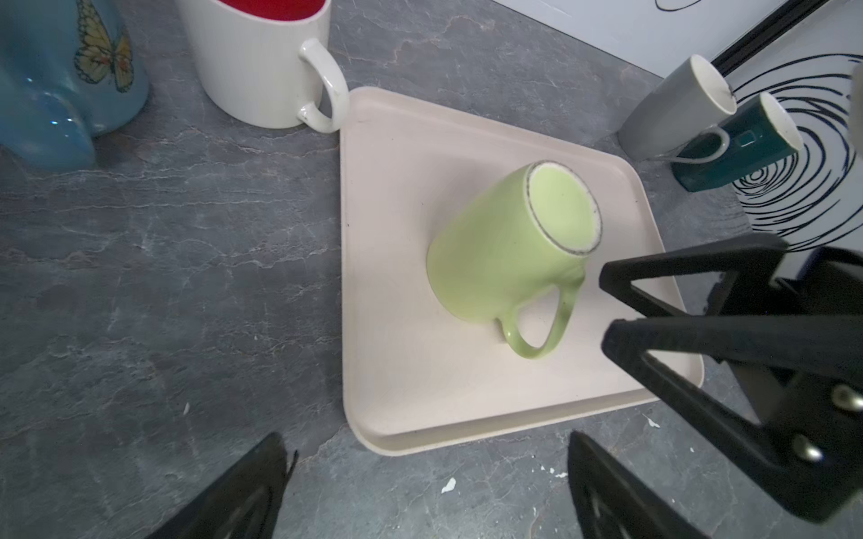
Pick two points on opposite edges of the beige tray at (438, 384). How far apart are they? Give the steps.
True size ~ 28.2 cm
Opposite edges: (501, 123), (504, 432)
Apparent size = sqrt((504 - 501)**2 + (432 - 123)**2) = 309 px
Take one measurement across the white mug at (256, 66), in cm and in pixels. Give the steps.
True size ~ 9.2 cm
Opposite edges: (196, 66), (338, 66)
Apparent size = 338 - 196 = 142 px
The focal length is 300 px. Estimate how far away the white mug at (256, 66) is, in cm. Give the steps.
Depth = focal length * true size / apparent size = 300 * 9.2 / 142 = 19.4 cm
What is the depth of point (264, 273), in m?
0.196
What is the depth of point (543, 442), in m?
0.239
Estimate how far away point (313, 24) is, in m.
0.174
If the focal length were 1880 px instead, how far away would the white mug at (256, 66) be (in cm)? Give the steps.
Depth = focal length * true size / apparent size = 1880 * 9.2 / 142 = 121.8 cm
